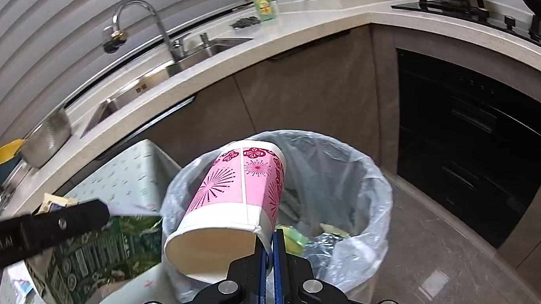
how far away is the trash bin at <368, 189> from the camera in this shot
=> 24.6 centimeters
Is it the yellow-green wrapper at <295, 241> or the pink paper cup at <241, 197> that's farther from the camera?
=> the yellow-green wrapper
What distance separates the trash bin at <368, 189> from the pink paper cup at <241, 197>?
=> 17.3 centimeters
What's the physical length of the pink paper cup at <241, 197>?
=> 10.1 centimeters
